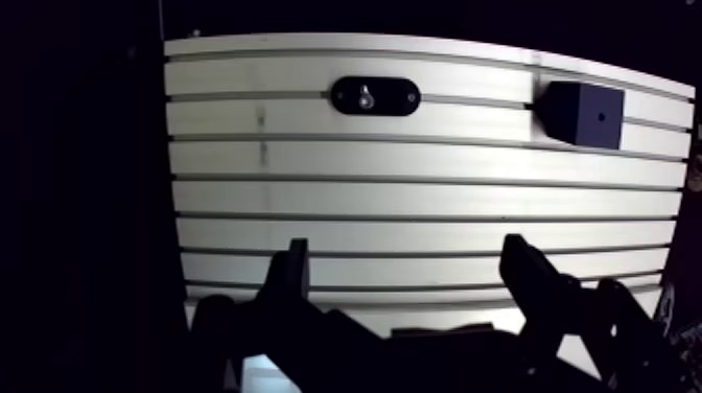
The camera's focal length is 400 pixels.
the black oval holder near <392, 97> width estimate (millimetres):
46
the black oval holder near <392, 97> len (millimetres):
108
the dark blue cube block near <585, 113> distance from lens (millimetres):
392
